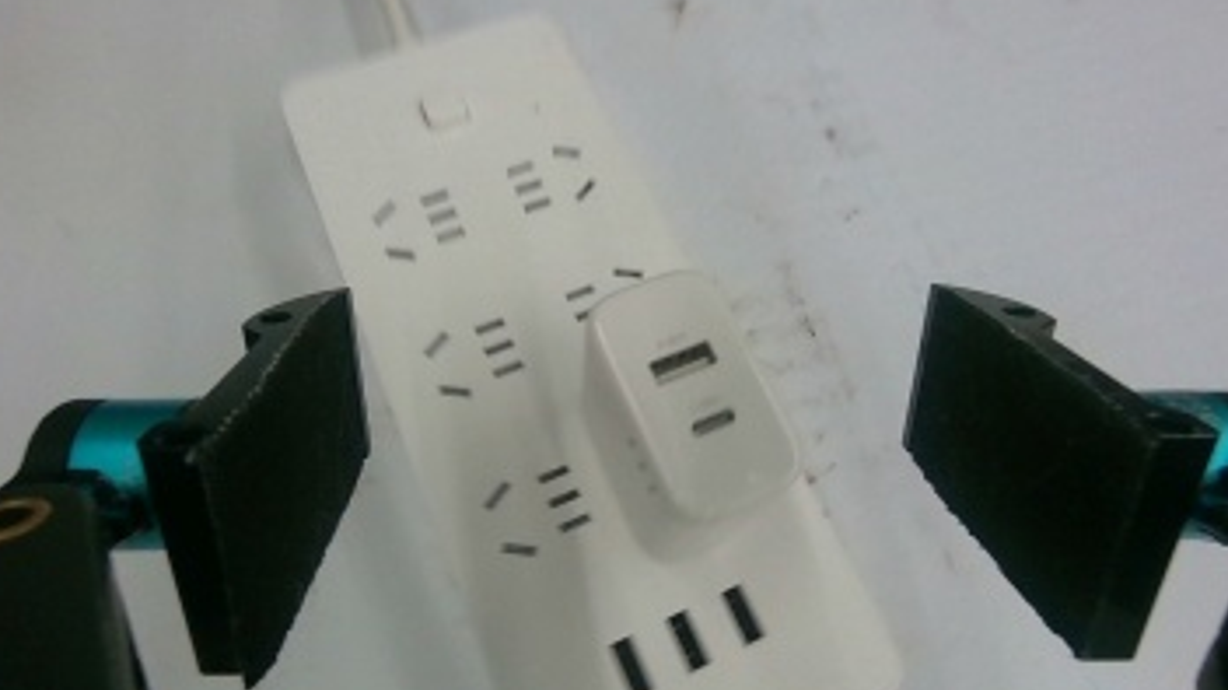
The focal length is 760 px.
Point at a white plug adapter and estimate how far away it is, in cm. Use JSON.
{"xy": [694, 436], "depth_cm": 13.5}
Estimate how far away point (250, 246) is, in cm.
23.5
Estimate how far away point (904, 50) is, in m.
0.276
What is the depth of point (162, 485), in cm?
7.1
